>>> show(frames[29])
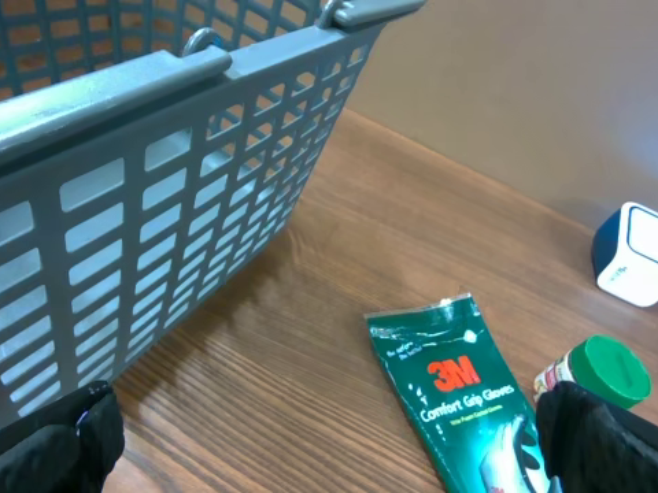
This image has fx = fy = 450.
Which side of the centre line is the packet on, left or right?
Right.
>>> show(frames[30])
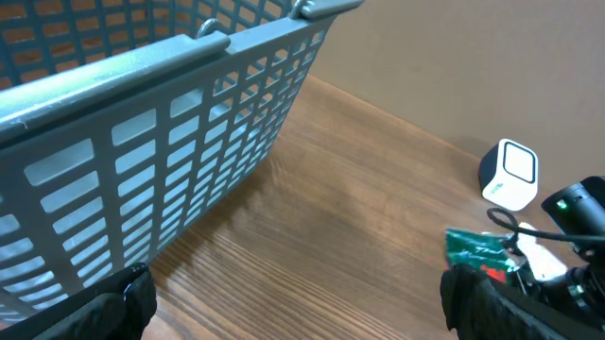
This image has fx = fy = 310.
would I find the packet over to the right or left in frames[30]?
Right.
